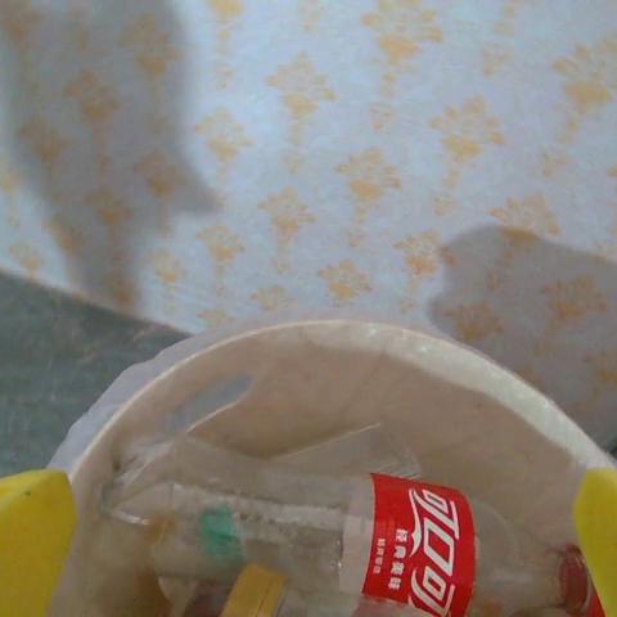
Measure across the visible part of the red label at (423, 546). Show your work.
True size ~ 4.4 cm
Edges: (372, 541), (474, 551)
Size in pixels = sqrt((474 - 372)**2 + (551 - 541)**2) = 102 px
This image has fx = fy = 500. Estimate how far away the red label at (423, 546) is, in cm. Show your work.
Depth = focal length * true size / size in pixels = 500 * 4.4 / 102 = 21.6 cm
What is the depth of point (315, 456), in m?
0.31
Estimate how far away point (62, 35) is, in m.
0.46
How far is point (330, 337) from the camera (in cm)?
30.3
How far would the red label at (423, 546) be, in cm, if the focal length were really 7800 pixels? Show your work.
Depth = focal length * true size / size in pixels = 7800 * 4.4 / 102 = 336.5 cm
